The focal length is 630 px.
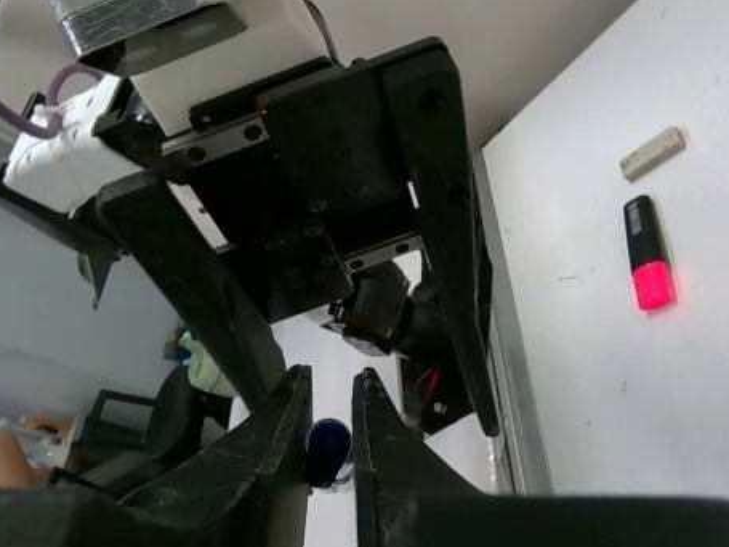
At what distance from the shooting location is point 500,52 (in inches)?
29.59

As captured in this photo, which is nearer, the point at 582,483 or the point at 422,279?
the point at 582,483

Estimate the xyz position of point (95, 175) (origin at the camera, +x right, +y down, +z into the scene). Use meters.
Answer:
(-0.178, -0.064, 0.415)

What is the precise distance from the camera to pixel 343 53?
752 millimetres

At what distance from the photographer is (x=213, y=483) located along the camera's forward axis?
78 mm

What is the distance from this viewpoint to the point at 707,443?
16.07 inches

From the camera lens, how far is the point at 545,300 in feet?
1.933

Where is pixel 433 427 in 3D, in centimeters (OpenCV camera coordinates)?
(7.0, 15.6, 63.3)

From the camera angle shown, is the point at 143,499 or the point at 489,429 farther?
the point at 489,429

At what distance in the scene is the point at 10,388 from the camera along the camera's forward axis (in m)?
2.796

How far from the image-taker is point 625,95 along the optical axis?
610mm

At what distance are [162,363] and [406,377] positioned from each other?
8.133 ft

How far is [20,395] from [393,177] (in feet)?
10.179

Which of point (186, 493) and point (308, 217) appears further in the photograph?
point (308, 217)

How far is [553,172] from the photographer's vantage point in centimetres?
65.6

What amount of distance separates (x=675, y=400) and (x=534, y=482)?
13.7 cm

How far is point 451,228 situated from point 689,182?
38.8cm

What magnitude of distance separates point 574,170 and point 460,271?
47.4 centimetres

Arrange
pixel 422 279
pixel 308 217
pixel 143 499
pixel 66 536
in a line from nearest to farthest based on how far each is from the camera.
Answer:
pixel 66 536 < pixel 143 499 < pixel 308 217 < pixel 422 279

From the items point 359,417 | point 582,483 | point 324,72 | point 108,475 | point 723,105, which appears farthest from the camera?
point 108,475

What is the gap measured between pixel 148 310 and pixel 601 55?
262.4cm

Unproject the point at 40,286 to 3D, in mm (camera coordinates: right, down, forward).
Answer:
(-1405, 56, 2701)

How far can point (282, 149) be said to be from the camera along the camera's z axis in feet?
0.669
